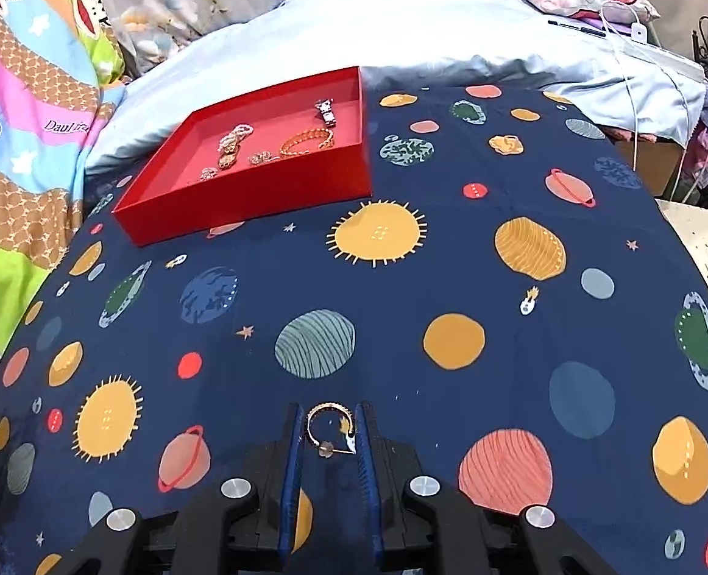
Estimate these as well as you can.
dist the surface at (x=329, y=317) to the shallow red cardboard tray at (x=242, y=206)?
Answer: approx 5.4 inches
If you measured straight from the surface at (x=44, y=404) to the surface at (x=259, y=104) with a ruler, what would you get?
Answer: That's roughly 17.0 inches.
What's the distance to the surface at (x=207, y=539) from the camera position?
Answer: I'd estimate 2.2 inches.
depth from camera for the shallow red cardboard tray at (x=242, y=206)
Answer: The camera is 11.8 inches from the shallow red cardboard tray at (x=242, y=206).
Find the distance between the surface at (x=64, y=455) and the camera.
Answer: The depth is 7.6 inches.
Hey, which is nearer the camera, the surface at (x=569, y=150) or the surface at (x=226, y=408)?
Answer: The surface at (x=226, y=408) is closer.
